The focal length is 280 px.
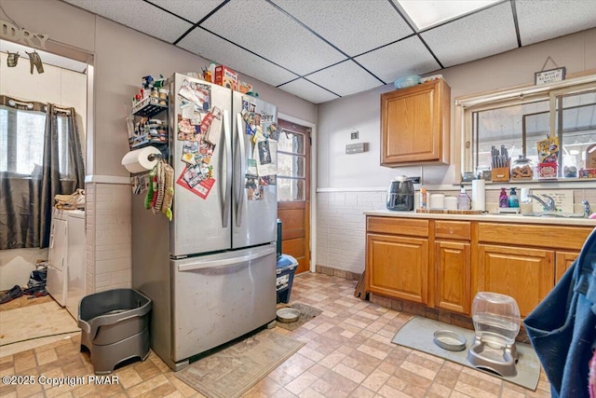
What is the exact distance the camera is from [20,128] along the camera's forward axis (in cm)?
313

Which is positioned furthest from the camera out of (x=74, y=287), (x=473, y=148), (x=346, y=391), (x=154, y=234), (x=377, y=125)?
(x=377, y=125)

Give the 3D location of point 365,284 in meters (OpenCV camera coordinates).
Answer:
(0.70, 0.89, 2.86)

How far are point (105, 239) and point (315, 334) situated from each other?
1.78 m

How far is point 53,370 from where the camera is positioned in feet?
5.61

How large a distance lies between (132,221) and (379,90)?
119 inches

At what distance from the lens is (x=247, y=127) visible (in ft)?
6.86

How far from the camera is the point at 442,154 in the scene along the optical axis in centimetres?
273

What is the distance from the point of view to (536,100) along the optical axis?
2529mm

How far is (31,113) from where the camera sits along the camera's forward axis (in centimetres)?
318

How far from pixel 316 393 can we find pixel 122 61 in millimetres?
2690

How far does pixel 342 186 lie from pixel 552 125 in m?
2.18

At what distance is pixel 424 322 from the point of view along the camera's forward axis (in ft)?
7.93

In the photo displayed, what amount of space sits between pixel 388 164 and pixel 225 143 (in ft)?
6.32

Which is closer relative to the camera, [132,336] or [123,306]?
[132,336]

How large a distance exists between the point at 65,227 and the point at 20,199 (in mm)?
1176

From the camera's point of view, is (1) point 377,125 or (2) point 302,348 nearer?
(2) point 302,348

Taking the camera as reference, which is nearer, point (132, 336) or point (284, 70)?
point (132, 336)

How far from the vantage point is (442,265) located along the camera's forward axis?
2379 millimetres

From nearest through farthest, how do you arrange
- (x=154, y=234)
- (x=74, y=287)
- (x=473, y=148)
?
(x=154, y=234) < (x=74, y=287) < (x=473, y=148)

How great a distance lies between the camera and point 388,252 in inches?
106

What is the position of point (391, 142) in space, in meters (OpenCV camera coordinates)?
(1.02, -0.62, 3.00)

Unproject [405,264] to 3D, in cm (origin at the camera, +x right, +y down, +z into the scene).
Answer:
(101, 61, 258)
